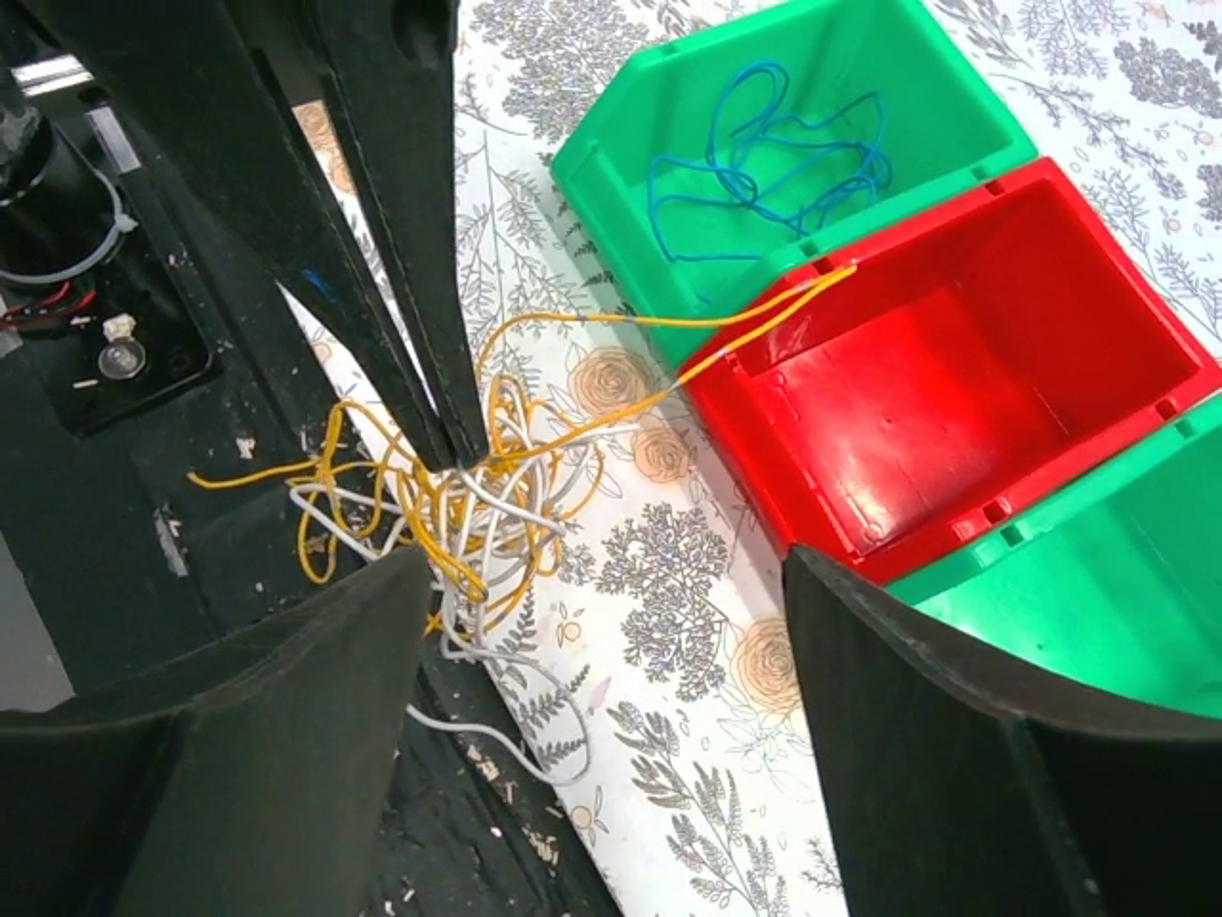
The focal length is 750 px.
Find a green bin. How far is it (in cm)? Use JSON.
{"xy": [951, 134], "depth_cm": 34.7}
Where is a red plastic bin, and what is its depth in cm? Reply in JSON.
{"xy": [995, 352], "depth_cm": 37.4}
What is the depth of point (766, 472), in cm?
31.0
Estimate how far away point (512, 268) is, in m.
0.372
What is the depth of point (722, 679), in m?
0.318
